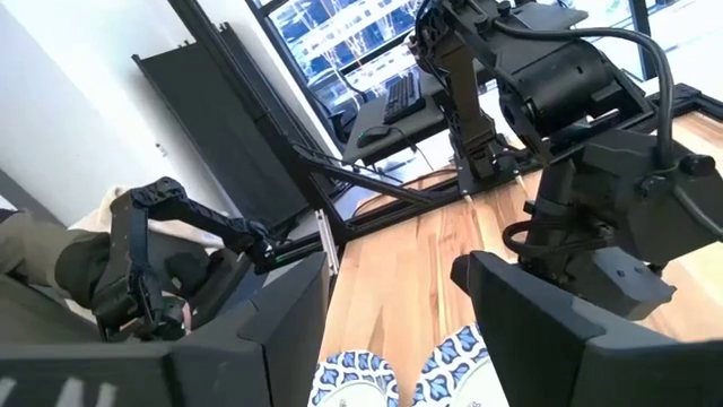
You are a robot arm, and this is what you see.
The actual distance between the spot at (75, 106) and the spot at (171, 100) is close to 61 centimeters.
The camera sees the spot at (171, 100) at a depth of 286 centimeters.
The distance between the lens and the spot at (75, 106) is 253 centimeters.
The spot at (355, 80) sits 341 centimeters from the camera.
